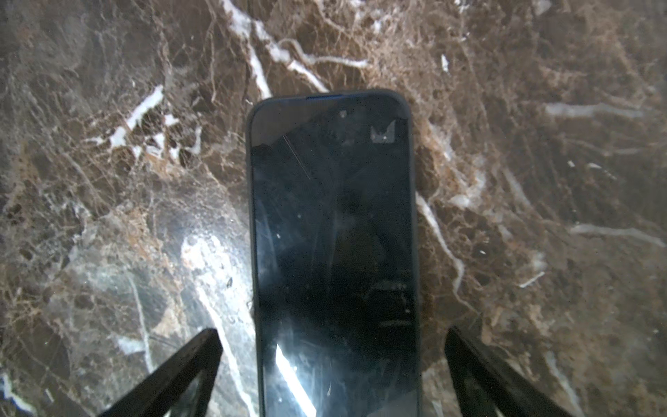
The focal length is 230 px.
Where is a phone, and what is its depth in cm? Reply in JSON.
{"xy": [332, 165], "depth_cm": 10.3}
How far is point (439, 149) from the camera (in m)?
0.111
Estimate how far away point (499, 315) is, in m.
0.110
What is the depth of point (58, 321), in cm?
12.2
